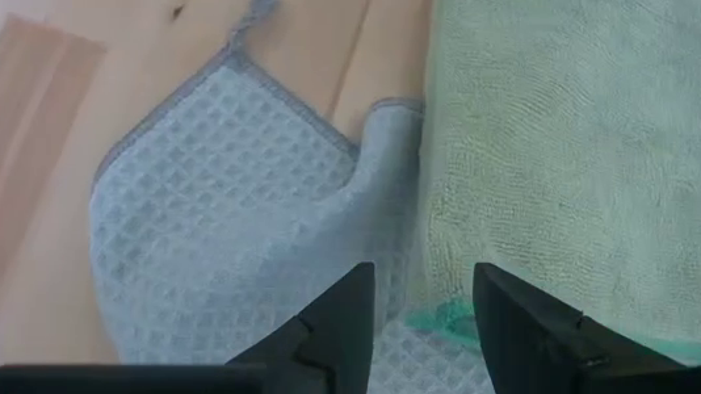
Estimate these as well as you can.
remaining stroke from the gripper tips to the light green towel at x=594, y=71: 12 centimeters
jaw alignment to the light green towel at x=594, y=71: right by 9 centimeters / up by 4 centimeters
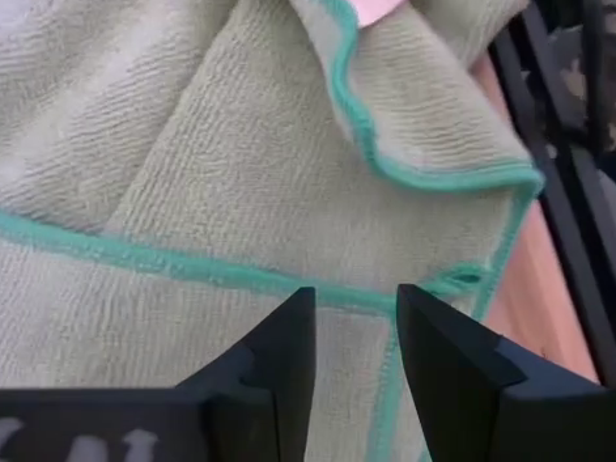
jaw alignment to the light green towel at x=182, y=152: left by 5 centimeters / up by 3 centimeters
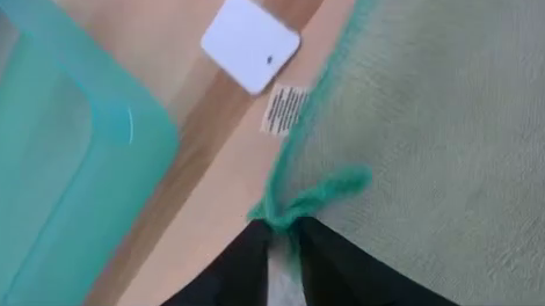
jaw alignment to the white tag at x=251, y=44: left by 1 centimeter / up by 5 centimeters
